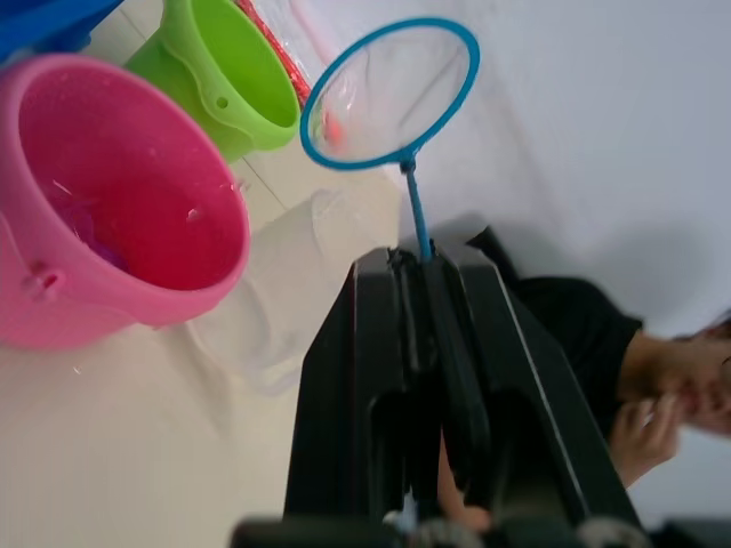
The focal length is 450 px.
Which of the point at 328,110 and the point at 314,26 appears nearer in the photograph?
the point at 328,110

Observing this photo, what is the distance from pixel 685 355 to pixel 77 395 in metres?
0.90

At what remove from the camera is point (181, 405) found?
0.27 metres

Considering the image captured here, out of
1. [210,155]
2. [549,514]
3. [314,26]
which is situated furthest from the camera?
[314,26]

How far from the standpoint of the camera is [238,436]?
29.1 cm

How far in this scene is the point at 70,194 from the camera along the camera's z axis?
0.22m

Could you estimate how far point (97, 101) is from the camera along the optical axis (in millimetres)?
189

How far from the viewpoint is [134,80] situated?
7.57 inches

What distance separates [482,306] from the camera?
6.6cm

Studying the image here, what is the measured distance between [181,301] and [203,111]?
0.486 ft

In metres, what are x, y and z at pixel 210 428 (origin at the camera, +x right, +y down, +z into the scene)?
(-0.095, 0.099, 0.276)

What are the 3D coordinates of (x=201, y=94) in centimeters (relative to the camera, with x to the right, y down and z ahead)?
(-9.7, -10.4, 26.4)

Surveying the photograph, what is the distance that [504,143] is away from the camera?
788mm

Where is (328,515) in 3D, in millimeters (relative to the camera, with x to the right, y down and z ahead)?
(-5, 34, 61)

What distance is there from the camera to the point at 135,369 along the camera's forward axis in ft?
0.81

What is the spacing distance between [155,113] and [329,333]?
188 mm

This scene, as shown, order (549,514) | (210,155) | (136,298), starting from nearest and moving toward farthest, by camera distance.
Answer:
(549,514)
(136,298)
(210,155)

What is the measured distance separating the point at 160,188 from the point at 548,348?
223 mm

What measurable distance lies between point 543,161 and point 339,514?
83.7 cm

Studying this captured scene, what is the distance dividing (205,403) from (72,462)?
0.08 metres

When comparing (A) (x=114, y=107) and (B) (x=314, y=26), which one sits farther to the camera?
(B) (x=314, y=26)

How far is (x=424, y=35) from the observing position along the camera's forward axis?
18.0cm

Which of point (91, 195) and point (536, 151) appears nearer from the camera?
point (91, 195)
